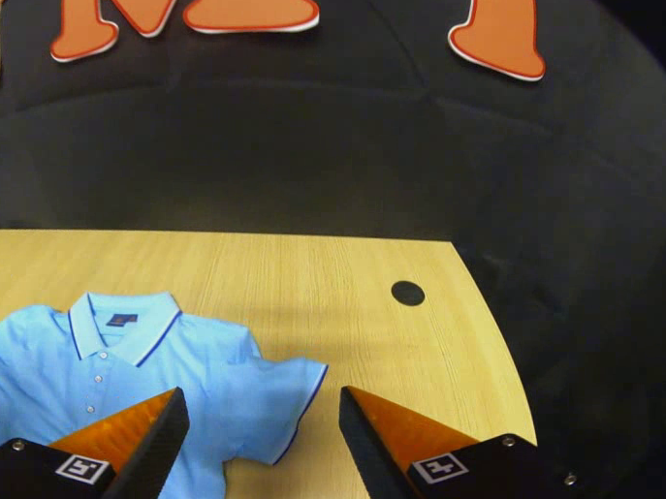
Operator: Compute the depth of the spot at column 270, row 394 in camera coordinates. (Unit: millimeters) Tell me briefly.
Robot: The estimated depth of the spot at column 270, row 394 from the camera is 290 millimeters.
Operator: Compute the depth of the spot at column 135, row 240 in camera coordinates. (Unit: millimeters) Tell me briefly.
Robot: The estimated depth of the spot at column 135, row 240 from the camera is 474 millimeters.
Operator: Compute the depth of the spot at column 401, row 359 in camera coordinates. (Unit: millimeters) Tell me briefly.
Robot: The estimated depth of the spot at column 401, row 359 from the camera is 352 millimeters.
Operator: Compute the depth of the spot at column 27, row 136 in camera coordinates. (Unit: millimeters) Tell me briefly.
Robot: The estimated depth of the spot at column 27, row 136 from the camera is 291 millimeters.
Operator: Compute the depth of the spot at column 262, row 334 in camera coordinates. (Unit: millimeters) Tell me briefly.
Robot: The estimated depth of the spot at column 262, row 334 from the camera is 358 millimeters.
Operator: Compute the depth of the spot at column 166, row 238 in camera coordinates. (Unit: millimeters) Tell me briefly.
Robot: The estimated depth of the spot at column 166, row 238 from the camera is 489 millimeters.
